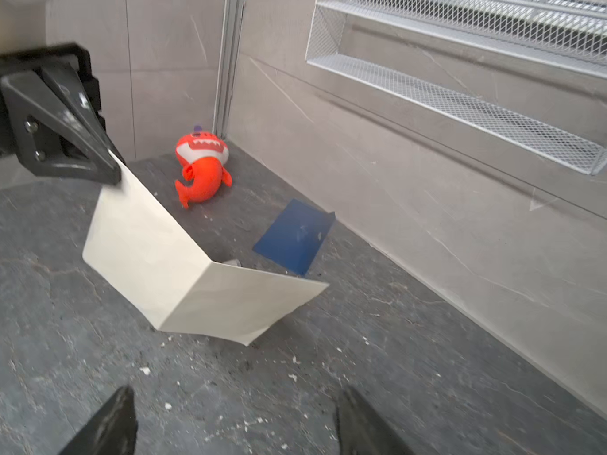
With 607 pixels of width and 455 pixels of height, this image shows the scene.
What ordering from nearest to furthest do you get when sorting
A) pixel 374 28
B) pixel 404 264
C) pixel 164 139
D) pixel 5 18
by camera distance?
pixel 5 18
pixel 374 28
pixel 404 264
pixel 164 139

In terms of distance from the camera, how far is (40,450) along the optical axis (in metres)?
0.257

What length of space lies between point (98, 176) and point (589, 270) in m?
0.655

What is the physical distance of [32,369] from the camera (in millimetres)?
302

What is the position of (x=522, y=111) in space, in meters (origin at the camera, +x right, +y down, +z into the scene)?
(0.313, -0.161, 0.524)

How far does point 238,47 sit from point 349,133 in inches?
16.34

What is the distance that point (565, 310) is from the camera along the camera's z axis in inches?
22.27

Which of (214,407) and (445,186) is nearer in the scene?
(214,407)

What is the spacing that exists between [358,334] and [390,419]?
0.116 metres

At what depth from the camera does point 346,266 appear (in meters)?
0.623

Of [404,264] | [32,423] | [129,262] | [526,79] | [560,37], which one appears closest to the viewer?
[129,262]

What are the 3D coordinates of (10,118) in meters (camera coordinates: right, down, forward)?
(-0.185, -0.066, 0.155)

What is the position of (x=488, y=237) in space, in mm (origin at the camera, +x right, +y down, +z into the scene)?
(307, 16, 597)

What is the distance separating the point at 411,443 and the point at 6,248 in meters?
0.652

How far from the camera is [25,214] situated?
1.499ft

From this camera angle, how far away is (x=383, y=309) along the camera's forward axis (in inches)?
22.34

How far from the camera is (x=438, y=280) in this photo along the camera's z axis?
66.6 cm

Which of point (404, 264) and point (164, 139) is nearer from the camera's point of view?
point (404, 264)

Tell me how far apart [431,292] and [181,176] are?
0.587m

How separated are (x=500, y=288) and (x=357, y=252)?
23.9 centimetres

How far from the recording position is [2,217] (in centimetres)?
43.6

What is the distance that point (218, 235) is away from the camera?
22.67 inches

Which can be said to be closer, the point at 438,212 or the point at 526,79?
the point at 526,79
